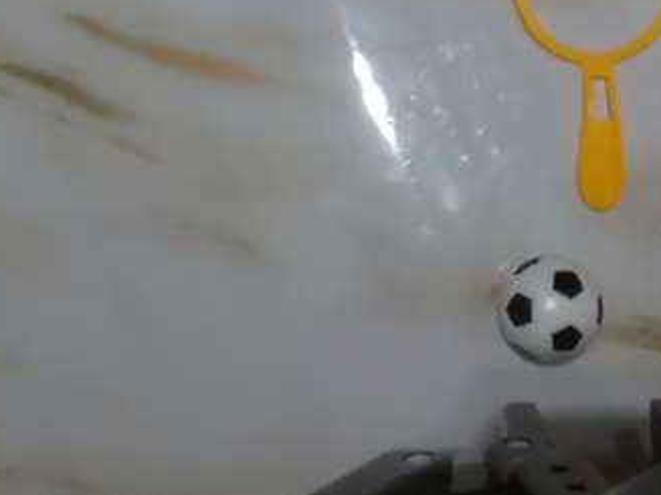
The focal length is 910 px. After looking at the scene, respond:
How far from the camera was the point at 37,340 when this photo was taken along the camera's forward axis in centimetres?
34.1

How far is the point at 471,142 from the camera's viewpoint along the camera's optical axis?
322mm

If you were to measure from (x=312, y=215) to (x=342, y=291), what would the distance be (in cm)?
3.0

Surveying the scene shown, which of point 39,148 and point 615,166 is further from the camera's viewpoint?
point 39,148

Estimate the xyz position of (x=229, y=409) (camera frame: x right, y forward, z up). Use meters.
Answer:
(-0.035, 0.333, -0.057)

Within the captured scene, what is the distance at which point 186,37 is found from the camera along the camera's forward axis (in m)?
0.334

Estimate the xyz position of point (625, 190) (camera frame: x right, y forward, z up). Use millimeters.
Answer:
(105, 316, 20)

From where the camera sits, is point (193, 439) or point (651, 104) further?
point (193, 439)

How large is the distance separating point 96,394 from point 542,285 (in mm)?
163

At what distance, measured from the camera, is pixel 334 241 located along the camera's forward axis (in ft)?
1.078

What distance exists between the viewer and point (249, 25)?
1.088 feet

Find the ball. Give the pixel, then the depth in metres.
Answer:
(550,310), 0.288 metres

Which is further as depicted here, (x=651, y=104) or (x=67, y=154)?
(x=67, y=154)

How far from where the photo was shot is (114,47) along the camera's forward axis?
338mm

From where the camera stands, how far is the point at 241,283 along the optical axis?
0.333 m

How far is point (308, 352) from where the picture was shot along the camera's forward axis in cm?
33.0

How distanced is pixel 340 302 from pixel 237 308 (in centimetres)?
3.7

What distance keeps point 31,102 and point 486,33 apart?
0.165 m
